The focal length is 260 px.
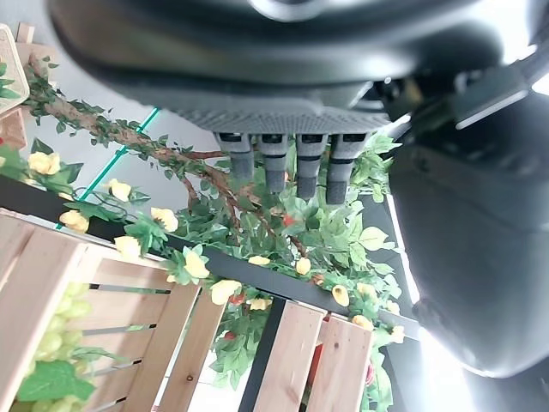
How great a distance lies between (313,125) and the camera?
0.074 meters

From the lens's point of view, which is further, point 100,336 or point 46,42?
point 46,42

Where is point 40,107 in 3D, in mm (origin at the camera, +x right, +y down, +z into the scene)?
(-977, -427, 1033)

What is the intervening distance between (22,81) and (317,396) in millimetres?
1396

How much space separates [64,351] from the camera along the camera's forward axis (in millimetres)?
331

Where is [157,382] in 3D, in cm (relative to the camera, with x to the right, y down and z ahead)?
(-26.4, 34.0, 53.4)

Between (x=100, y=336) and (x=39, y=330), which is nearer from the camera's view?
(x=39, y=330)

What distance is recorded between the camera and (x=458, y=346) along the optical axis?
100 mm

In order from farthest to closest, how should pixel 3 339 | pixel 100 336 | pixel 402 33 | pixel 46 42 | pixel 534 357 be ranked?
pixel 46 42 → pixel 100 336 → pixel 3 339 → pixel 534 357 → pixel 402 33

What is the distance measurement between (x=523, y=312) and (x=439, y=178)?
0.175 ft

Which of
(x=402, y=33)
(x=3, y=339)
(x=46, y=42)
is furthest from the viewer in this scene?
(x=46, y=42)

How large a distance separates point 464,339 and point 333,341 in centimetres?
30.7

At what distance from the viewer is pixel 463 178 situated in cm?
6.4

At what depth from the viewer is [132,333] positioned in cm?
52.0

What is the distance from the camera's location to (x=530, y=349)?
9.0cm

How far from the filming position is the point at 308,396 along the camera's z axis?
13.95 inches

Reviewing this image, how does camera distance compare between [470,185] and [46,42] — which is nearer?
[470,185]

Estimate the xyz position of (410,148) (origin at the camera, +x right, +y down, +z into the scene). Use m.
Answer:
(0.033, -0.018, 0.070)

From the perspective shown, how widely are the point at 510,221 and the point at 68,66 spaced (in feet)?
5.984

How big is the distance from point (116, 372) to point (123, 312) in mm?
121

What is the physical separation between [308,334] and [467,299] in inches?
12.65

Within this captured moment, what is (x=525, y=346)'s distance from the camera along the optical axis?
0.295ft

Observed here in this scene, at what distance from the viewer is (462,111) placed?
5.5cm
